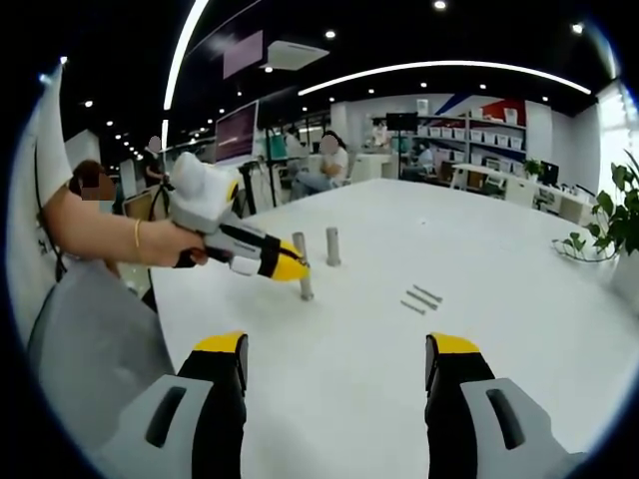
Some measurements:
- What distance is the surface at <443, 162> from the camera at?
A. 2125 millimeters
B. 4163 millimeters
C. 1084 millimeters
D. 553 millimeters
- B. 4163 millimeters
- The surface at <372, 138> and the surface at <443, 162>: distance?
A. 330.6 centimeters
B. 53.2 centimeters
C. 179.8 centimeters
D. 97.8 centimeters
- C. 179.8 centimeters
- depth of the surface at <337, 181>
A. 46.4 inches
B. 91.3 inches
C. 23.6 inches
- B. 91.3 inches
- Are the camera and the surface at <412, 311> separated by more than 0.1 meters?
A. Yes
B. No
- A. Yes
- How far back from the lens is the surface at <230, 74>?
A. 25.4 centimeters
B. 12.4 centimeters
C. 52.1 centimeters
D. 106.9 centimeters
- C. 52.1 centimeters
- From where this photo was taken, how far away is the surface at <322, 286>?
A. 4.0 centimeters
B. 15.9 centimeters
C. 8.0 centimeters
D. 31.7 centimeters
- D. 31.7 centimeters
